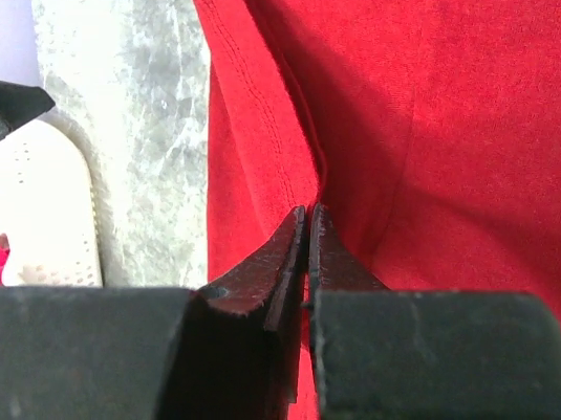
For the fingertips to be even with the red cloth at (457, 64), the arm must advance 3.9 centimetres.
Centering the tool tip on the red cloth at (457, 64) calls for a sideways translation of 5.2 centimetres to the right.
